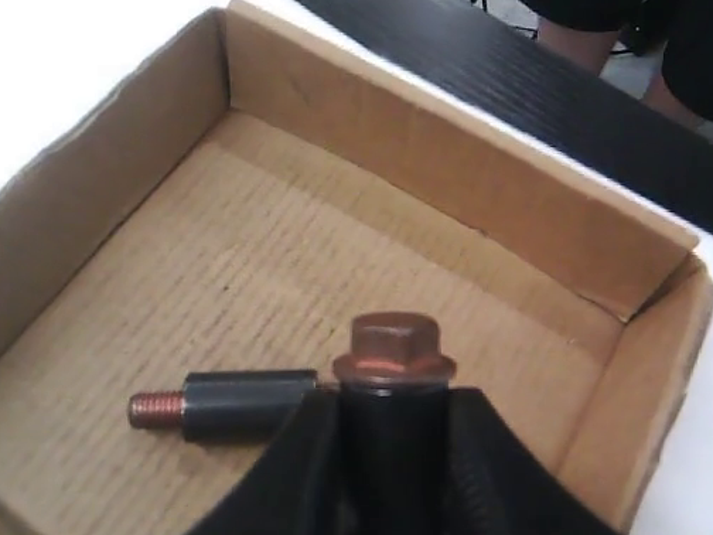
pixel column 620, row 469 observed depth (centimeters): 16
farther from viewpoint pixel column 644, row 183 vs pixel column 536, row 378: pixel column 644, row 183
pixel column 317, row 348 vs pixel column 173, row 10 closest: pixel column 317, row 348
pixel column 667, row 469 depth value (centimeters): 19
